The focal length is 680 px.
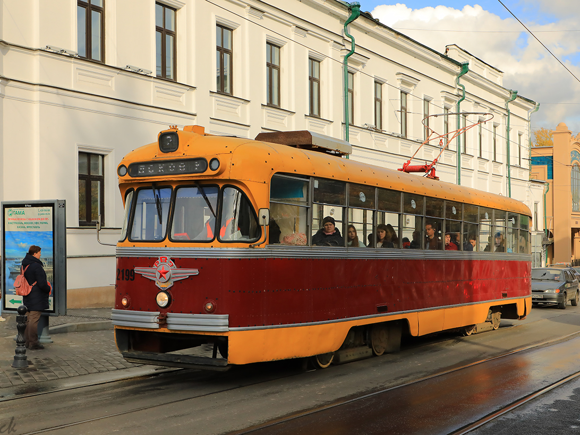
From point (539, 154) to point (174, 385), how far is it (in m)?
55.4

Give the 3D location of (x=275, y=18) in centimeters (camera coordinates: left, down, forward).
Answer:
(48, -656, 2226)

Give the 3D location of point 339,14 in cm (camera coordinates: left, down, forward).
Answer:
(-185, -762, 2538)

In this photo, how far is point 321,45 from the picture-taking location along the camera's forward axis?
2467 centimetres

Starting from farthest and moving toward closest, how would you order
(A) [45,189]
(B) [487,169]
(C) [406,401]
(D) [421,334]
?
1. (B) [487,169]
2. (A) [45,189]
3. (D) [421,334]
4. (C) [406,401]

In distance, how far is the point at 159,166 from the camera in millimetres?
8458

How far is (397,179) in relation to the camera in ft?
35.7

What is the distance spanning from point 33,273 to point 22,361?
1941 mm

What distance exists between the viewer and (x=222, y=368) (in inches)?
307

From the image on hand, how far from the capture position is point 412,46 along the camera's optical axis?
30.4 m

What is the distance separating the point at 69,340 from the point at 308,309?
5354 mm

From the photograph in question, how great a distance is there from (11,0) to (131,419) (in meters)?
11.6

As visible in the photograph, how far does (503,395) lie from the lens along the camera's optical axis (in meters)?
8.17

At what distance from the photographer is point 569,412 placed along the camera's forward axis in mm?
7360

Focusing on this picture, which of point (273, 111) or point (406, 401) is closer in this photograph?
point (406, 401)

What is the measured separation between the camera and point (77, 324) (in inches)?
511

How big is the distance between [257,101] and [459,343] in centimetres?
1136

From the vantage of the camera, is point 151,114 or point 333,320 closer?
point 333,320

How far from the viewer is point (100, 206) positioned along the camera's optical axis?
16.8m

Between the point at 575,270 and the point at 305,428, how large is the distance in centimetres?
3391

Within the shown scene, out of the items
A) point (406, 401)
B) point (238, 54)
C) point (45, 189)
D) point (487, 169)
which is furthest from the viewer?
point (487, 169)

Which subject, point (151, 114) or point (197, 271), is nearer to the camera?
point (197, 271)

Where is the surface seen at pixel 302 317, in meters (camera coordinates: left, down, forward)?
(-0.16, 1.28, 8.59)
